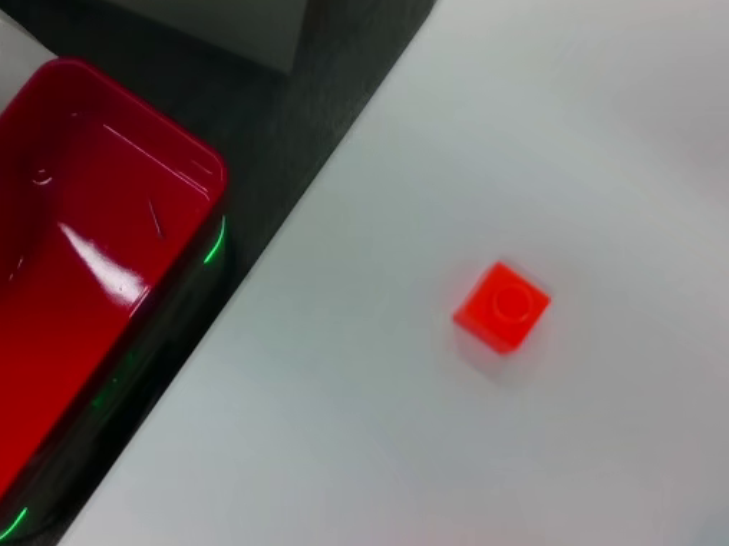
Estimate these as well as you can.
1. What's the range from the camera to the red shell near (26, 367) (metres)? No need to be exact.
0.72 m
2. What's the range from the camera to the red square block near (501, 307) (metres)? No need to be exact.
0.20 m
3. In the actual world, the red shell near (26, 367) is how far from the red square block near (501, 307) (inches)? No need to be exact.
23 in
